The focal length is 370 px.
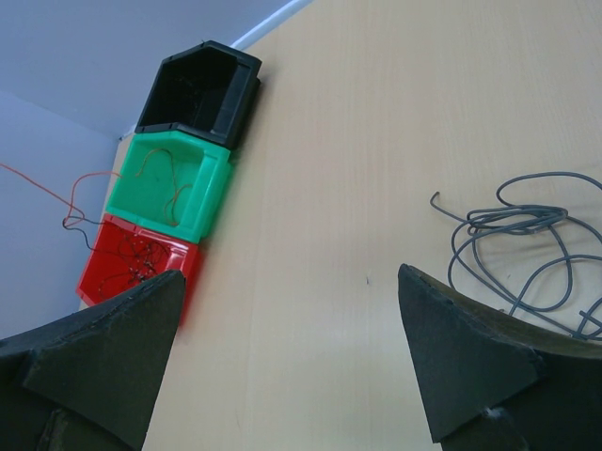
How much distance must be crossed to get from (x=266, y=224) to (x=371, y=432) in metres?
0.224

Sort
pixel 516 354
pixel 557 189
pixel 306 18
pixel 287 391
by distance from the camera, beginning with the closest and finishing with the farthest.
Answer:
1. pixel 516 354
2. pixel 557 189
3. pixel 287 391
4. pixel 306 18

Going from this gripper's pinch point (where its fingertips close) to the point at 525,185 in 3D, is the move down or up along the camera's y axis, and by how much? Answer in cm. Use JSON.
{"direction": "up", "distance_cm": 4.7}

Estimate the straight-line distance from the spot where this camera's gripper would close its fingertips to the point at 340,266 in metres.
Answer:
0.177

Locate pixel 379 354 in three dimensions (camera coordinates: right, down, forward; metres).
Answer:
(0.057, 0.094, 0.275)

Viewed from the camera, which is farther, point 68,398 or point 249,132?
point 249,132

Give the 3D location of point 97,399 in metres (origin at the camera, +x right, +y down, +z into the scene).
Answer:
(-0.048, 0.040, 0.086)

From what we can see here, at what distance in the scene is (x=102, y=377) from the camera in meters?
0.089

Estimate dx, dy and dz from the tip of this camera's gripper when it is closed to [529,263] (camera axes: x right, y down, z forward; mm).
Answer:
(144, 3, 76)

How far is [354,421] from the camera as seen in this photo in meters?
0.273

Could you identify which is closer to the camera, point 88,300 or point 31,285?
point 88,300

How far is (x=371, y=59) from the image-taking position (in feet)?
1.201

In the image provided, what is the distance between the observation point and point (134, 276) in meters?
0.548

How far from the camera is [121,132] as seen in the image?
859 mm

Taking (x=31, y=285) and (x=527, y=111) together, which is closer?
(x=527, y=111)

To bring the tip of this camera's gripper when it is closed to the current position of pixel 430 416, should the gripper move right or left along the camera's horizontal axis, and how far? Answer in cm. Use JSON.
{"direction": "right", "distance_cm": 4.4}

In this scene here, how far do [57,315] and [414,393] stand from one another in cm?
73.2

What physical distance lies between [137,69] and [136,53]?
0.042 metres

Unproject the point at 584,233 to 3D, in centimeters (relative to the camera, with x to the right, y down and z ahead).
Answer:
(16.2, 0.3, 21.0)

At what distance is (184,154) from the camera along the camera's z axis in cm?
50.8

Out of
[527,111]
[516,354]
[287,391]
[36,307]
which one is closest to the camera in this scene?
[516,354]

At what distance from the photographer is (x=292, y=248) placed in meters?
0.367

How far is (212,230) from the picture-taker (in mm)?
471

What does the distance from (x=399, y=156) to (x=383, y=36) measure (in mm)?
139

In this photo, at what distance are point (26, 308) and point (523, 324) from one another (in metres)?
0.839

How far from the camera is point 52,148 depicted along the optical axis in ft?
2.533

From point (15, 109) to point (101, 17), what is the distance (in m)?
0.339
